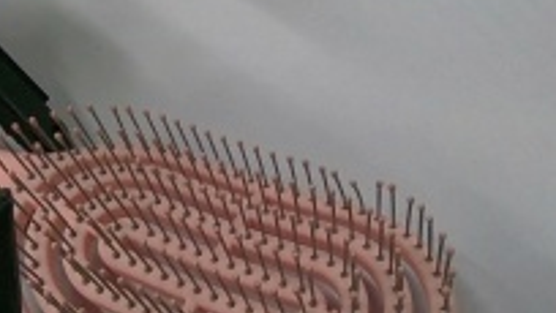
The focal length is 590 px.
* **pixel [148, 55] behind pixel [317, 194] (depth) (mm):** 46
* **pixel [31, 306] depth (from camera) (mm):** 152
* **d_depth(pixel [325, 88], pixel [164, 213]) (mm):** 39
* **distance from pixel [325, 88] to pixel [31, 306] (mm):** 111
